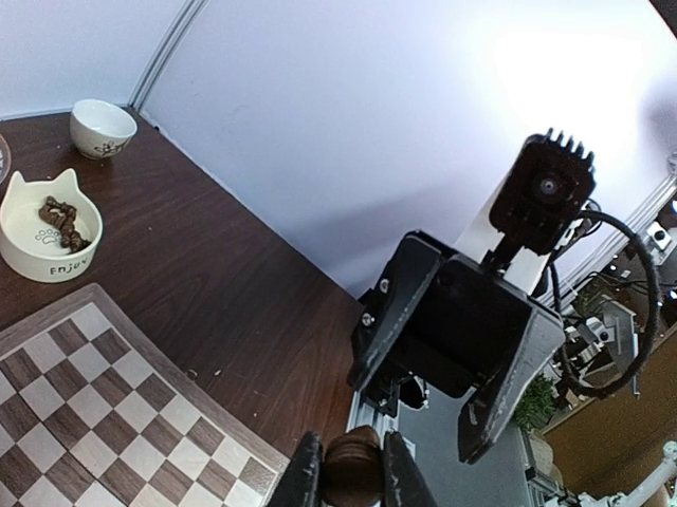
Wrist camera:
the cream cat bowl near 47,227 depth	30.9 cm
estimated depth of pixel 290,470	7.1 cm
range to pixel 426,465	48.2 cm
